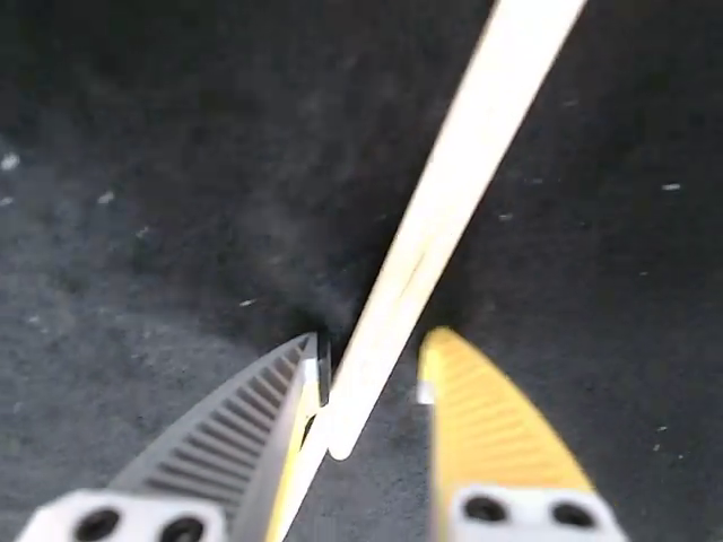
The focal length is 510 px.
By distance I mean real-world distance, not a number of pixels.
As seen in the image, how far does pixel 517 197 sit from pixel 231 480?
7.7 cm

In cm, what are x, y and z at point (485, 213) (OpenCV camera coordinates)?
(2.7, -1.2, 10.9)

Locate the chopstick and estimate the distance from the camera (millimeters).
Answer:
(452, 192), 105 millimeters

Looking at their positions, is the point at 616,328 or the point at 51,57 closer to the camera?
the point at 51,57

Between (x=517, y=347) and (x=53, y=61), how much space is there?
116 millimetres

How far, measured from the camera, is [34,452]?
139mm

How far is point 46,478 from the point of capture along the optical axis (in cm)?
14.5

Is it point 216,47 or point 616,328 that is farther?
point 616,328

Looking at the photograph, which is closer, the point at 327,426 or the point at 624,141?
the point at 624,141

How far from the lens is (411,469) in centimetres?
15.4

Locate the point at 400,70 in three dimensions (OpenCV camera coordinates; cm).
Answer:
(0.7, -3.7, 9.4)

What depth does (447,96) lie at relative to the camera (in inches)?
3.82

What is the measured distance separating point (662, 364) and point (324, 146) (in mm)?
107

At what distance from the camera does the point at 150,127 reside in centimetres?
9.6

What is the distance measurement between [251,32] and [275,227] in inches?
1.51

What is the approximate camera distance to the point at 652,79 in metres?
0.095

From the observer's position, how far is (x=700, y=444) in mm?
158

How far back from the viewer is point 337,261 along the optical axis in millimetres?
116
